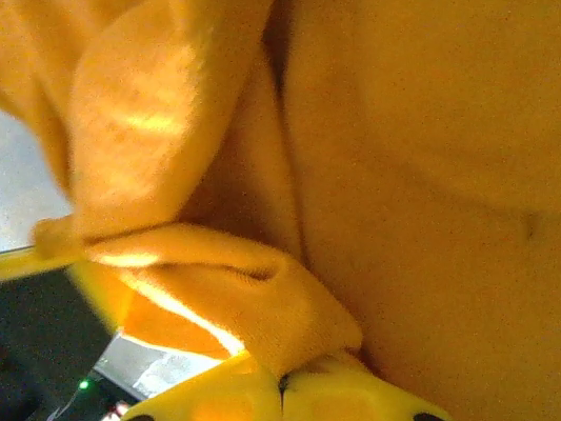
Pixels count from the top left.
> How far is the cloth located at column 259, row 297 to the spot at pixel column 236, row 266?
9 millimetres
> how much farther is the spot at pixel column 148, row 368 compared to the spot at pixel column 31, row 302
205 millimetres
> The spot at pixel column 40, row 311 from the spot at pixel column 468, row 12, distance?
169 millimetres
